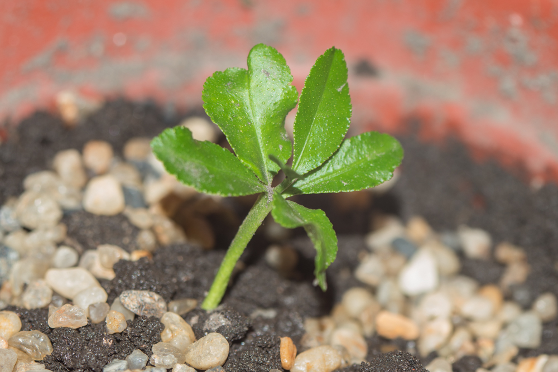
distance from camera to the tan pebble @ (395, 326) in centimetres? 12cm.
what depth is the plant stem @ (236, 251) at
Answer in centimetres. 10cm.
What's the depth of point (362, 64) in this frame in centimetres? 15cm.
Is the green leaf @ (254, 109) at a shallower depth than point (481, 172)? (Y/N) Y.
How far away does the translucent quartz pebble @ (70, 280) sit from the point where this was shot in centimetres? 11cm.
From where the camera is, is point (368, 139) the more distant one compared to point (6, 8)? (Y/N) N.
Find the distance between the plant stem @ (236, 251) and the translucent quartz pebble @ (70, 280). Answer in centimetres. 3cm.
